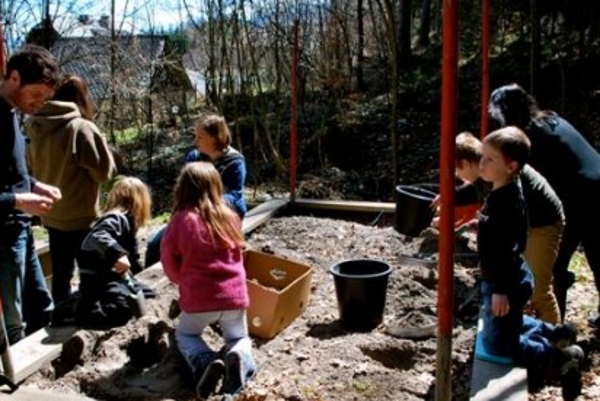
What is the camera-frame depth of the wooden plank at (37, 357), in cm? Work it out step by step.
Edges: (11, 368), (76, 327)
Physical size parallel to the image plane ≈ 37.7 cm
Apparent size = √((76 - 11)² + (368 - 327)²) = 77 px
Focal length ≈ 670 px
Distance = focal length × physical size / apparent size = 670 × 37.7 / 77 = 328.0 cm
